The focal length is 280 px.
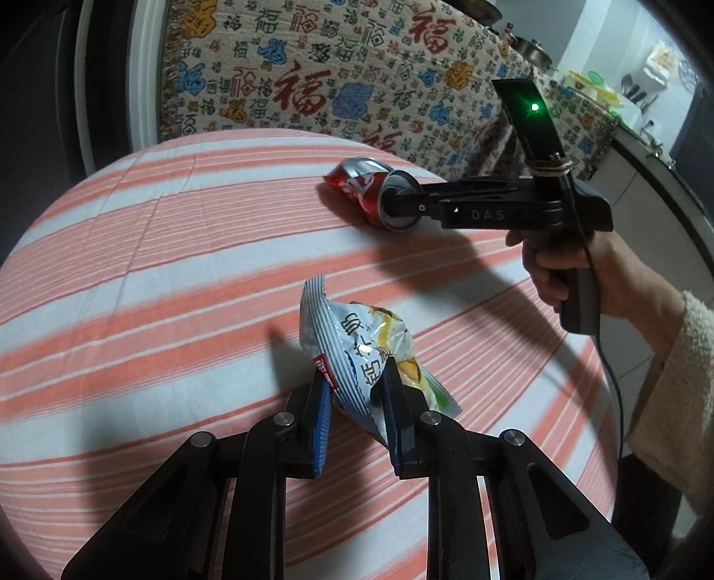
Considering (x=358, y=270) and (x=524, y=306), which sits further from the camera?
(x=524, y=306)

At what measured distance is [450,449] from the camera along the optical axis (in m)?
0.063

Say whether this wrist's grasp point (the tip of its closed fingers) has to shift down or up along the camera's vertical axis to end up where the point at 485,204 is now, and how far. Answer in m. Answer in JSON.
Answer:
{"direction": "up", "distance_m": 0.092}

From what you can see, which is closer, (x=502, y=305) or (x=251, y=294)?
(x=251, y=294)

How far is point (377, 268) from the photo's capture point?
232mm

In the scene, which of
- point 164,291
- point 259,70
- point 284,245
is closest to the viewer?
point 164,291

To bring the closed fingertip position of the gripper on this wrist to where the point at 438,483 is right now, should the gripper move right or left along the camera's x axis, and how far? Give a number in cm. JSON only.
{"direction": "right", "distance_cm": 2.0}

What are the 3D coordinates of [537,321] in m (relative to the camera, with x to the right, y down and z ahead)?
(0.204, 0.028, 0.262)

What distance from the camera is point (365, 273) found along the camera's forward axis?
0.735ft

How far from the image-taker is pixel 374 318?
0.122 m

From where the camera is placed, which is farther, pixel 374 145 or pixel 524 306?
pixel 374 145

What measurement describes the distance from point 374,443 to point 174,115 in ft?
2.261

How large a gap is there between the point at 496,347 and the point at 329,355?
0.176 meters

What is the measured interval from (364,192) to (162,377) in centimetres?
21.2

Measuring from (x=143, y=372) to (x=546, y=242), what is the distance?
281 mm

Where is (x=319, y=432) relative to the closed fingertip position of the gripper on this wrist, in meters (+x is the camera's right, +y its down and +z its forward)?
(-0.011, 0.007, -0.054)

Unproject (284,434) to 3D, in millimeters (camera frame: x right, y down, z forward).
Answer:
(-21, 40, 72)

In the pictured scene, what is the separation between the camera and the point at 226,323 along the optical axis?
161 millimetres

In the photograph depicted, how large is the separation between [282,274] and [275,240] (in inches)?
1.45

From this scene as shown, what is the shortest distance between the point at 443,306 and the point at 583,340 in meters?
0.241

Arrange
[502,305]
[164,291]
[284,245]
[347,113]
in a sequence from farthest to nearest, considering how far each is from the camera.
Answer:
[347,113] → [502,305] → [284,245] → [164,291]

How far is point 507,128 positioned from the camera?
0.728m

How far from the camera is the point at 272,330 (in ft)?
0.554

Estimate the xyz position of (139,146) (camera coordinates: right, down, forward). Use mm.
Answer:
(-464, -322, 391)

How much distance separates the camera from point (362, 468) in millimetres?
132

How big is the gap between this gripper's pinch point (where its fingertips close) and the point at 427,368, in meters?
0.076

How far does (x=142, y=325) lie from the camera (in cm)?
13.8
